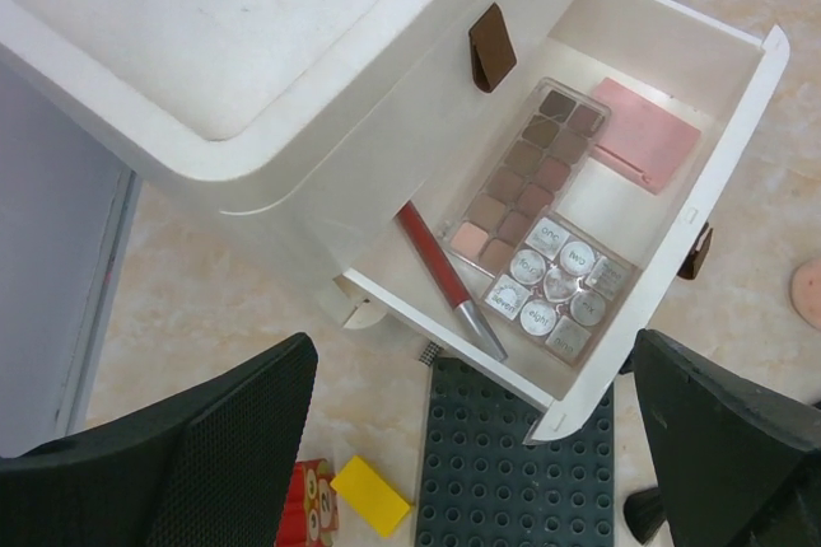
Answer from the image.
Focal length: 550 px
Does the yellow brick measure less than 1 cm from side to side? Reply YES or NO. Answer: NO.
Length of the yellow brick? No need to be exact. Answer: 5 cm.
